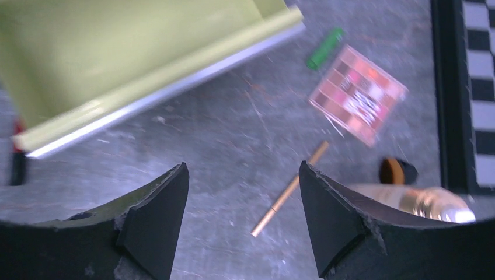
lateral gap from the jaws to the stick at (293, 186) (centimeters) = right by 6.1
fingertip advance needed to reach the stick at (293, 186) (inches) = 3.0
